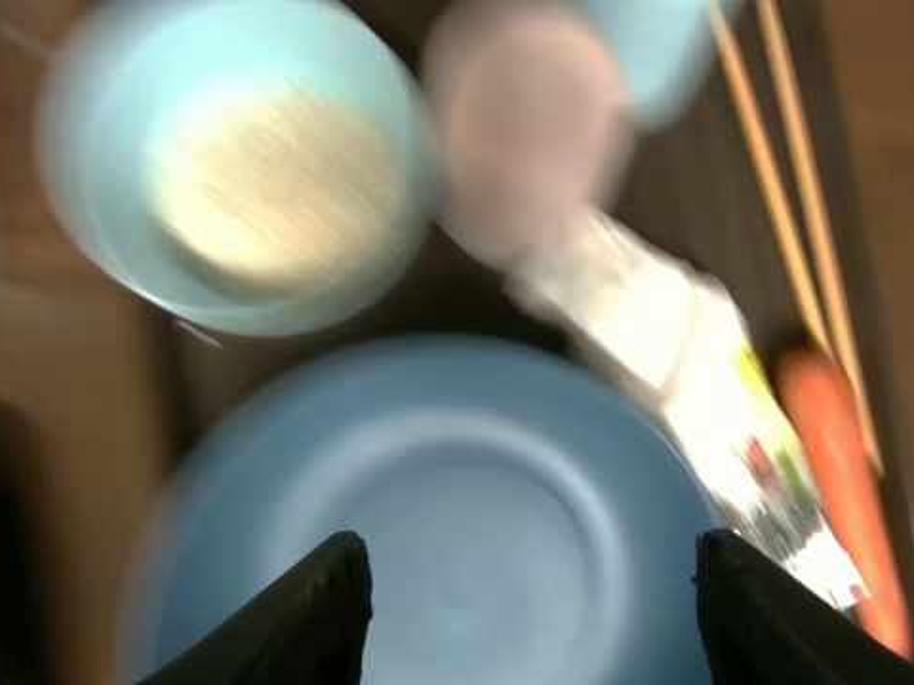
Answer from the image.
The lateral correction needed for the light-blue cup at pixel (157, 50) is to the left.
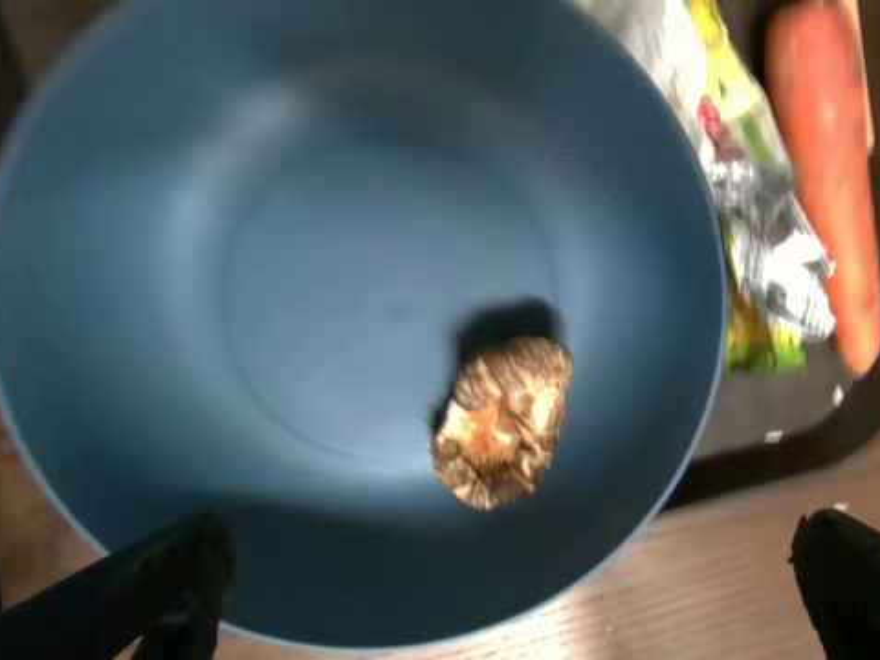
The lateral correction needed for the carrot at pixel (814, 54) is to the right.
